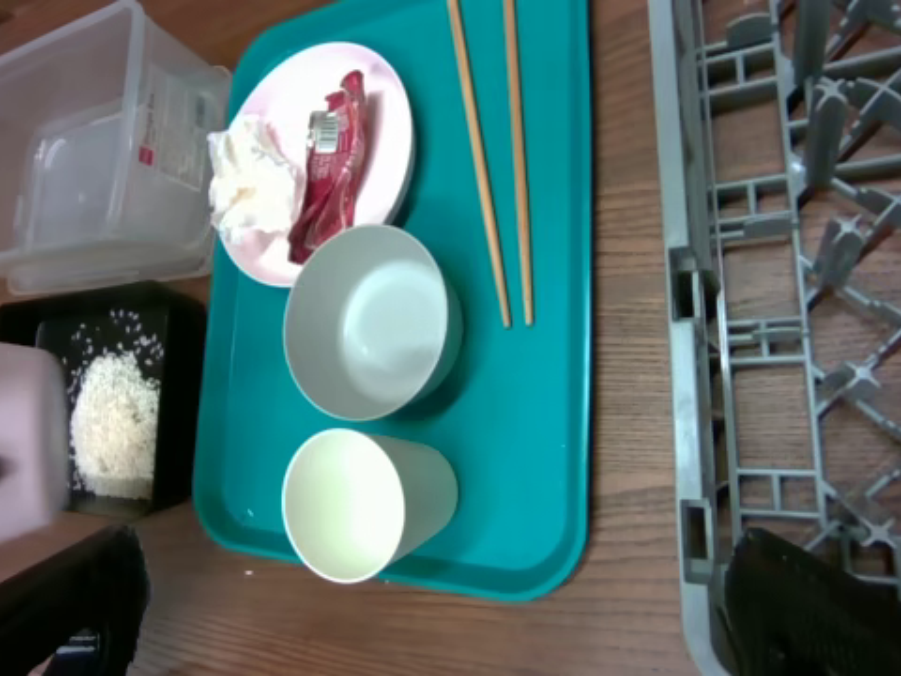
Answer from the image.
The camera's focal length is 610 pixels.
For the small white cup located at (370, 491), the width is 0.088 meters.
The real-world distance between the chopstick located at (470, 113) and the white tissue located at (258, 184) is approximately 0.169 meters.
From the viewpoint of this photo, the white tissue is 0.456 meters away.
